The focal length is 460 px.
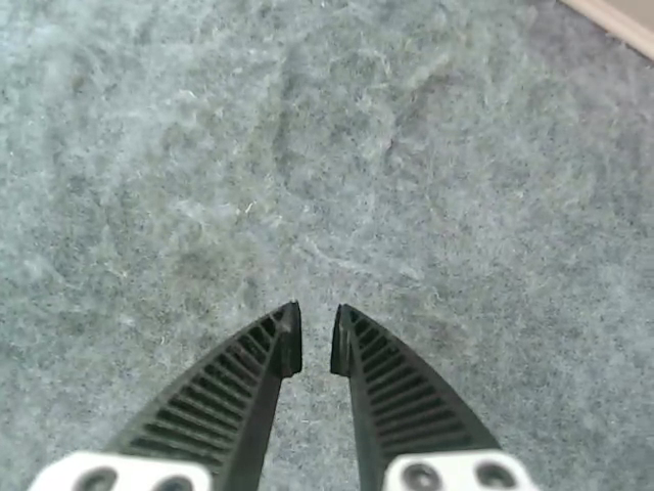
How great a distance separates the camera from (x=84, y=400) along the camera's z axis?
0.17 m

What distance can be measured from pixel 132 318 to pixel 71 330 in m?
0.02

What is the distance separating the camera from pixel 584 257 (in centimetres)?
18.4

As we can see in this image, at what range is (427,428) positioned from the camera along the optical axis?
0.287ft

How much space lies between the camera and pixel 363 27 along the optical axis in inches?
7.36

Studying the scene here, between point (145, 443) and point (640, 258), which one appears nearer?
point (145, 443)

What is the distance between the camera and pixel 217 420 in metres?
0.09

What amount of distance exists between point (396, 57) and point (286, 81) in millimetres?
45

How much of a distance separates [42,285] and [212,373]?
0.368 feet

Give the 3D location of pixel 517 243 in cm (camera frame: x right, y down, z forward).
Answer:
(7.2, -0.1, 18.3)

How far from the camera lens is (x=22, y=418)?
172 millimetres

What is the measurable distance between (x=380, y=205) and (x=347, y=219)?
1.4 centimetres

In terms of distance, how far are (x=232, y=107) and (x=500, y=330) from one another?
13.7 cm

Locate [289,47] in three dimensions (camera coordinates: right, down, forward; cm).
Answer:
(-1.9, -8.0, 18.5)

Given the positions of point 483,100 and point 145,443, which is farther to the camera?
point 483,100

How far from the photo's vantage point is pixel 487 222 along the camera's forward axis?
0.601ft

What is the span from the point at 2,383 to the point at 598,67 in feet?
0.87

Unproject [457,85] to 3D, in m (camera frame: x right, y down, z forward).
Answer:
(0.049, -0.065, 0.186)

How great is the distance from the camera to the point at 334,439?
0.18m

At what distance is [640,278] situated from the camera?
184 mm
